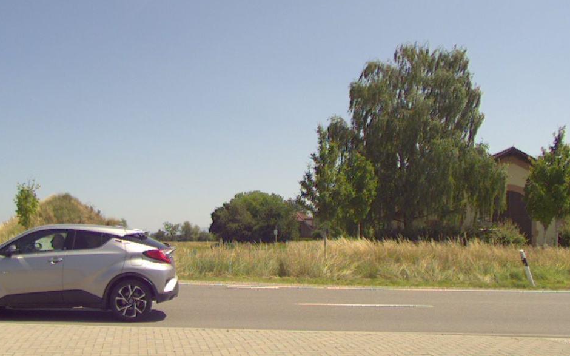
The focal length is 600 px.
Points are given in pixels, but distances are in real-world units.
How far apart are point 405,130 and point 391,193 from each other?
452 cm

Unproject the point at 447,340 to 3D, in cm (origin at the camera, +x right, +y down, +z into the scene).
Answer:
(191, 189, 741)

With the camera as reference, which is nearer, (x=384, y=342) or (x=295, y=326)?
(x=384, y=342)

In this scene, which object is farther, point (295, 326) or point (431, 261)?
point (431, 261)

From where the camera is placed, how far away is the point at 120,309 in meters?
9.15

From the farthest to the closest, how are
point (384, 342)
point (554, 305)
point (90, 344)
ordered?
point (554, 305), point (384, 342), point (90, 344)

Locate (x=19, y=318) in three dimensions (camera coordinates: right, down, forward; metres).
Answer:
(-3.69, 1.86, 7.74)

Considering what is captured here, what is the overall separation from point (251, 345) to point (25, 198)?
3359 centimetres

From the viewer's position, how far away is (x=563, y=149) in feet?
90.3

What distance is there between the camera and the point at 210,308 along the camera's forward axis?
10.5m

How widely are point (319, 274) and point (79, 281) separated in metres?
11.6

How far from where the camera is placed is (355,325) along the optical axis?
9230 millimetres

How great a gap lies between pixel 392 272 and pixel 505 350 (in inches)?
563

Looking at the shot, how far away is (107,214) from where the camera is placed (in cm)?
4604

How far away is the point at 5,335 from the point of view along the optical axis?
6.25 meters

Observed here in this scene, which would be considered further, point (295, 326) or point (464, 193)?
point (464, 193)

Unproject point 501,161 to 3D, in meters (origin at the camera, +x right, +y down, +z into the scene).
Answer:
(17.90, -1.13, 54.58)

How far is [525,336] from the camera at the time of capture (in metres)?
8.09

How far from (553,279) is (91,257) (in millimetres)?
15536

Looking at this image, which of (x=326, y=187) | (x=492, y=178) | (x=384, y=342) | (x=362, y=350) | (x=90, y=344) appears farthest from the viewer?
(x=492, y=178)

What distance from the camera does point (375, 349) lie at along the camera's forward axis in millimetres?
6741

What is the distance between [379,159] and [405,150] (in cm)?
216

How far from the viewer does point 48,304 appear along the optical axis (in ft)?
33.3
